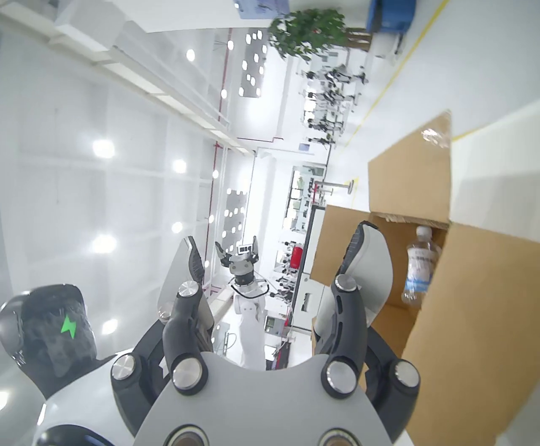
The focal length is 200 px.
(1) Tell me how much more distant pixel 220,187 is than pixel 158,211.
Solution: ~1.70 m
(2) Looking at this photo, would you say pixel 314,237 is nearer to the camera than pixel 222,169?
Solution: Yes
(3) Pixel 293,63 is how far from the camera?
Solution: ~5.40 m
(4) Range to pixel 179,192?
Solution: ~5.22 m
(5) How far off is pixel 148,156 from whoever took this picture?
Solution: ~4.34 m
